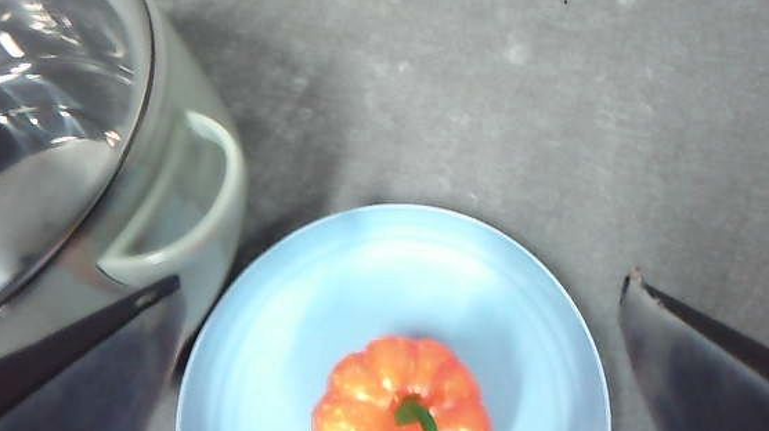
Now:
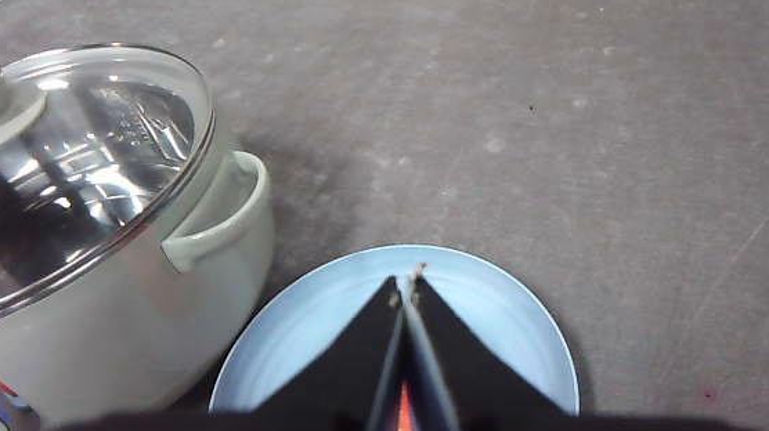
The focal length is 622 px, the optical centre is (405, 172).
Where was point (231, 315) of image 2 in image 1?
[199, 300]
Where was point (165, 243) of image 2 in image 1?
[109, 264]
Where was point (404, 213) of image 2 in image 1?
[404, 143]
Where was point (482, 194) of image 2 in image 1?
[499, 124]
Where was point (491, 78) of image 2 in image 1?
out of view
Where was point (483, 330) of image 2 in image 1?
[497, 313]
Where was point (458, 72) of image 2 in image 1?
out of view
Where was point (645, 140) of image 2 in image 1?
[702, 63]
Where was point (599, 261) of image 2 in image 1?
[635, 230]
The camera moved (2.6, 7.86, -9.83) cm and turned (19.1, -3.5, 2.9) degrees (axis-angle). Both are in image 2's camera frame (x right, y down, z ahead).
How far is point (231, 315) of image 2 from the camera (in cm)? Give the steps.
In image 1: (199, 300)
Lens distortion: small
With the camera's turn undone = (199, 300) rotated by (-19.1, 3.5, -2.9) degrees = (228, 548)
Disparity in y = 548 - 315 = 233 px
Pixels from centre = 548 - 172 = 376 px
Depth = (focal length · move down - pixels from centre · move ahead) / disparity = (622 · 7.86 - 376 · (-9.83)) / 233 = (4888.92 - (-3696.08)) / 233 = 8585 / 233 = 36.8 cm
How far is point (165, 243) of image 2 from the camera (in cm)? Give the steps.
In image 1: (109, 264)
Lens distortion: small
With the camera's turn undone = (109, 264) rotated by (-19.1, 3.5, -2.9) degrees = (134, 506)
Disparity in y = 506 - 243 = 263 px
Pixels from centre = 506 - 172 = 334 px
Depth = (focal length · move down - pixels from centre · move ahead) / disparity = (622 · 7.86 - 334 · (-9.83)) / 263 = (4888.92 - (-3283.22)) / 263 = 8172.14 / 263 = 31.1 cm
